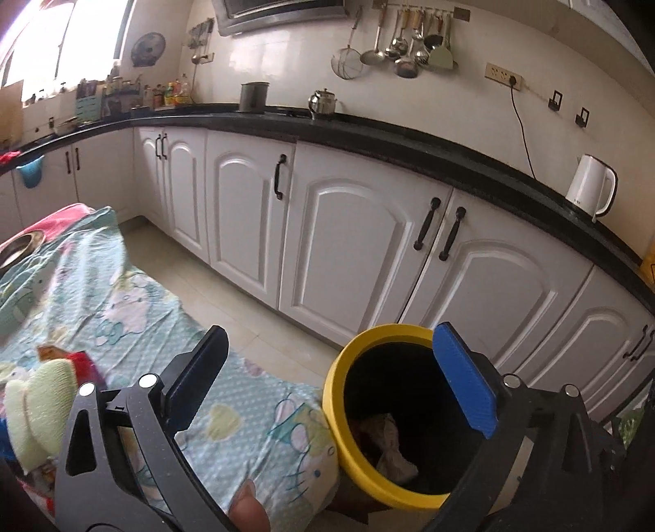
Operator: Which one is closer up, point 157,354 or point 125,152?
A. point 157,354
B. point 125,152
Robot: A
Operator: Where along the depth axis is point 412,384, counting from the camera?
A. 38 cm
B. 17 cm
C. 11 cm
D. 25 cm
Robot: A
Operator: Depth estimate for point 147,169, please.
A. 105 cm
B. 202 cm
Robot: A
